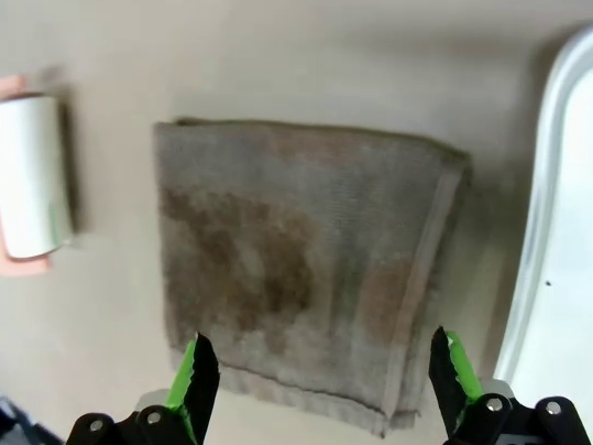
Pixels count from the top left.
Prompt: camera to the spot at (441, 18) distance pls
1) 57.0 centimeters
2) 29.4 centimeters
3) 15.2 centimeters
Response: 3

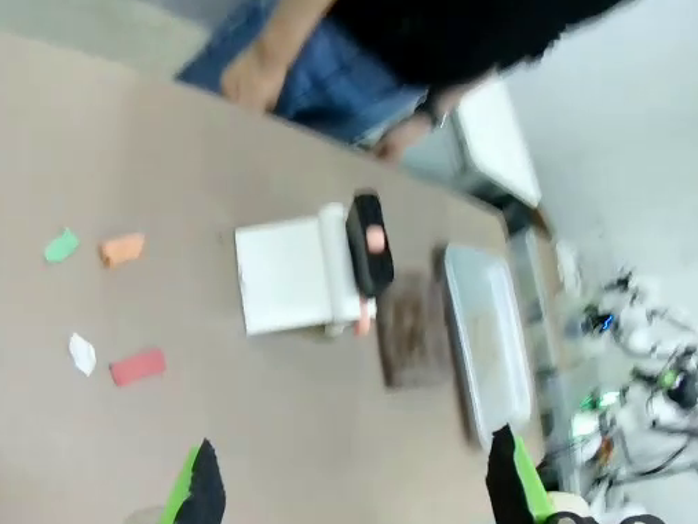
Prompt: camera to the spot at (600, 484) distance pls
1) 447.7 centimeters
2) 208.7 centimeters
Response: 2

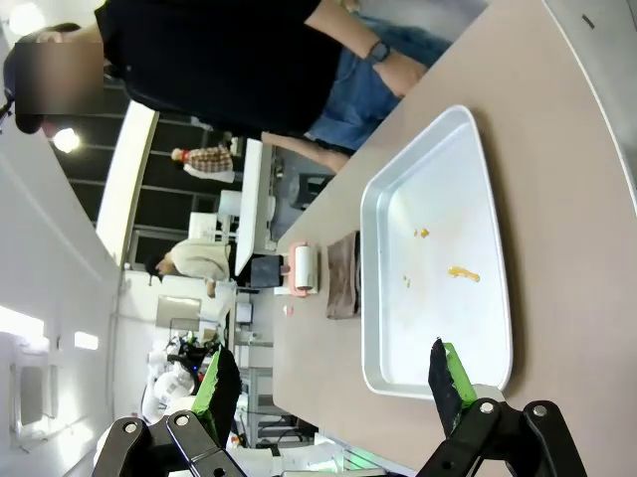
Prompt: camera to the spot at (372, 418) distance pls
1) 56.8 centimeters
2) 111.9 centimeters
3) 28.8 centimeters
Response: 1

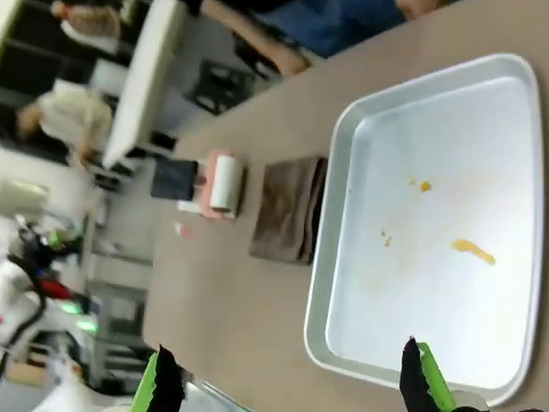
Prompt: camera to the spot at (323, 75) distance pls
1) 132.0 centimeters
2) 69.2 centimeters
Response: 2

